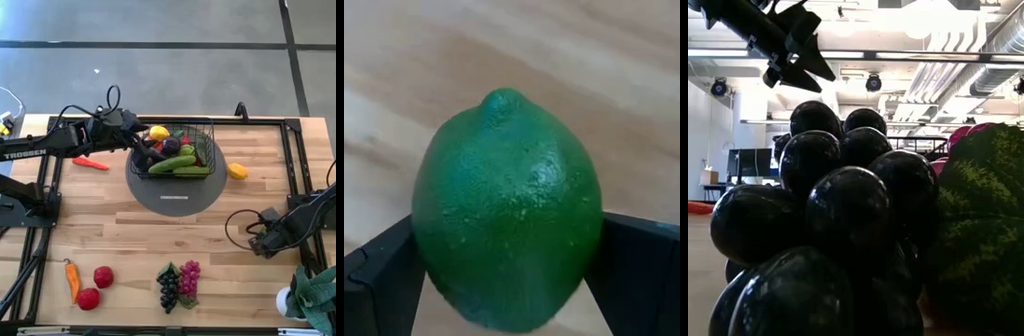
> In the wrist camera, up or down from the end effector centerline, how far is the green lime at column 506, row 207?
Up by 2.3 cm
